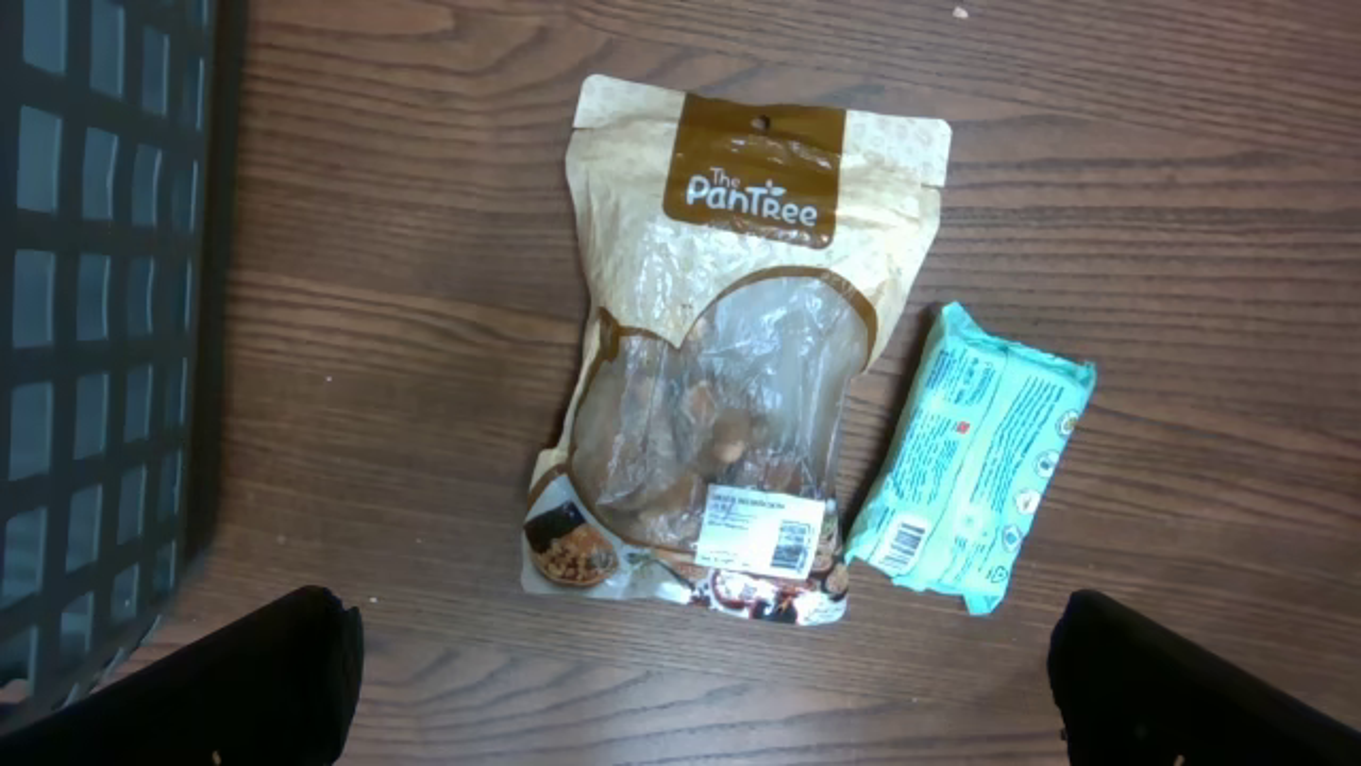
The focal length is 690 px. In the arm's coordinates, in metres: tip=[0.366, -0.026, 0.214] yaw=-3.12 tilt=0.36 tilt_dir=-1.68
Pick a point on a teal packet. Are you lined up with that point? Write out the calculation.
Teal packet: pixel (1000, 394)
Spot straight below the gripper: (659, 417)
Offset right in the picture ~ 0.145 m
Offset up in the picture ~ 0.010 m
Picture right, in the arm's axes = (cos(yaw), sin(yaw)) = (cos(-3.12), sin(-3.12)) = (-1.000, -0.022)
Picture up, in the arm's axes = (-sin(yaw), cos(yaw)) = (0.022, -1.000)
Move = offset right * picture right + offset up * picture up = 0.145 * (-1.000, -0.022) + 0.010 * (0.022, -1.000) = (-0.145, -0.013) m
Target = tip + move = (0.366, -0.026) + (-0.145, -0.013) = (0.221, -0.039) m
Length of the move = sqrt((-0.145)**2 + (-0.013)**2) = 0.146 m
Lined up (within 0.02 m)? 0.146 >= 0.02, so no
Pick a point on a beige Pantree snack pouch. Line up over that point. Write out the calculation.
Beige Pantree snack pouch: pixel (758, 209)
Spot straight below the gripper: (659, 417)
Offset right in the picture ~ 0.040 m
Offset up in the picture ~ 0.085 m
Picture right, in the arm's axes = (cos(yaw), sin(yaw)) = (cos(-3.12), sin(-3.12)) = (-1.000, -0.022)
Picture up, in the arm's axes = (-sin(yaw), cos(yaw)) = (0.022, -1.000)
Move = offset right * picture right + offset up * picture up = 0.040 * (-1.000, -0.022) + 0.085 * (0.022, -1.000) = (-0.038, -0.086) m
Target = tip + move = (0.366, -0.026) + (-0.038, -0.086) = (0.328, -0.112) m
Length of the move = sqrt((-0.038)**2 + (-0.086)**2) = 0.094 m
Lined up already (within 0.02 m)? 0.094 >= 0.02, so no
